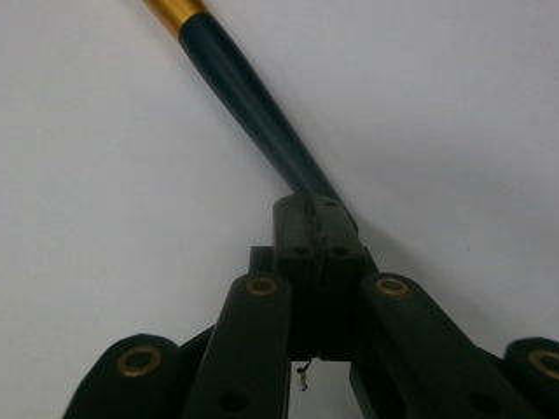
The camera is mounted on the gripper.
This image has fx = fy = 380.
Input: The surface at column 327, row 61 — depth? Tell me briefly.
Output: The camera is 5.5 inches from the surface at column 327, row 61.
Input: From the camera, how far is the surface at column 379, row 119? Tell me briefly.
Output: The camera is 5.1 inches from the surface at column 379, row 119.
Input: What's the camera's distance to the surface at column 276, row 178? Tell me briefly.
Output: I'd say 4.6 inches.
